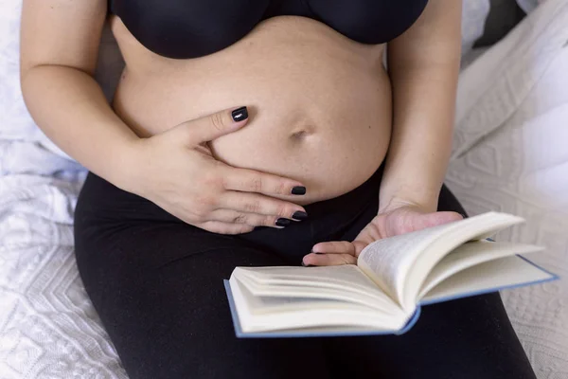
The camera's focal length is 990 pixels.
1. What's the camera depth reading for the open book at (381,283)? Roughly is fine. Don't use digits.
Eighty-nine centimetres
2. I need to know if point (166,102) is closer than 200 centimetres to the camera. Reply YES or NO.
YES
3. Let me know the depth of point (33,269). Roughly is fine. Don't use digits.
One hundred ten centimetres
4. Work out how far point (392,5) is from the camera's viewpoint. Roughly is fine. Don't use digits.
One hundred six centimetres
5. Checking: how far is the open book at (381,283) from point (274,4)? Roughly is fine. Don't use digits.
Thirty-four centimetres
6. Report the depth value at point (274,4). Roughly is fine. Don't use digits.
One hundred six centimetres
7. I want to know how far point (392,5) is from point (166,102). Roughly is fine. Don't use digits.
Twenty-six centimetres
